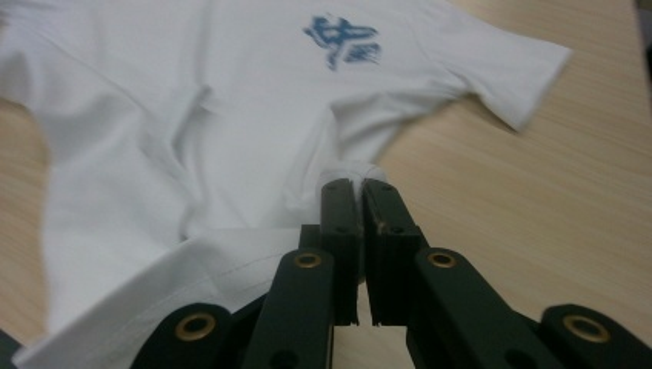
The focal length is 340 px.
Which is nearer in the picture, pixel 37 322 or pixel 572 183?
pixel 37 322

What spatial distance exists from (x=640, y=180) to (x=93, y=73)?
1.147 feet

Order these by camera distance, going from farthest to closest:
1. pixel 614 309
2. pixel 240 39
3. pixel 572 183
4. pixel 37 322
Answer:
pixel 240 39 → pixel 572 183 → pixel 614 309 → pixel 37 322

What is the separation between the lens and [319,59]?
0.793 feet

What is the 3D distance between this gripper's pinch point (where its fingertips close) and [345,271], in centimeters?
4.0

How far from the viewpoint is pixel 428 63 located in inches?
10.15

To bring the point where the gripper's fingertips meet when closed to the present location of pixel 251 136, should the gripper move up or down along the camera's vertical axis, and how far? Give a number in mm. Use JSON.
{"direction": "up", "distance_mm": 34}

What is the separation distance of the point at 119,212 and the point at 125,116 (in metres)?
0.068

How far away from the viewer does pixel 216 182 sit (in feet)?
0.565

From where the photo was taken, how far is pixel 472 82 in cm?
24.2

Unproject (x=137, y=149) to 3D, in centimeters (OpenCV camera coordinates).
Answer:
(-10.1, -1.8, 17.9)

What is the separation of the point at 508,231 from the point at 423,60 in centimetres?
14.8

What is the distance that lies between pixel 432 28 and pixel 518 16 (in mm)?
99

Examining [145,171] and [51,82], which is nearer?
[145,171]

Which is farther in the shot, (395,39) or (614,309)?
(395,39)

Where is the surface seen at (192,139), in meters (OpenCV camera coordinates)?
(-0.075, -0.025, 0.188)

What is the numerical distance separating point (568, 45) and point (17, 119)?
415 millimetres

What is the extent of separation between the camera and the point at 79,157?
17.5cm

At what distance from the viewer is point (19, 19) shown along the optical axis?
251mm

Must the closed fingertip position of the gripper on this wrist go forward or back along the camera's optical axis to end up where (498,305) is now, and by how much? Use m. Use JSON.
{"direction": "back", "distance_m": 0.058}

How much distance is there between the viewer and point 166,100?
0.203m

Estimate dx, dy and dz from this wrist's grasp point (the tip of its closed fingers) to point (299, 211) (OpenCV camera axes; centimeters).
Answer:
(-2.2, 0.7, 5.0)

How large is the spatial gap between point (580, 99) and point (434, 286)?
10.60 inches

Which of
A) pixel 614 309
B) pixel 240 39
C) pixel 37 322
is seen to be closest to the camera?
pixel 37 322

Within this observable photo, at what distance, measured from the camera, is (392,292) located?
0.242 feet

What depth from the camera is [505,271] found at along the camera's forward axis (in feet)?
0.534

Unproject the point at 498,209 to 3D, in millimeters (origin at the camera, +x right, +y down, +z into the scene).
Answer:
(96, 14, 184)
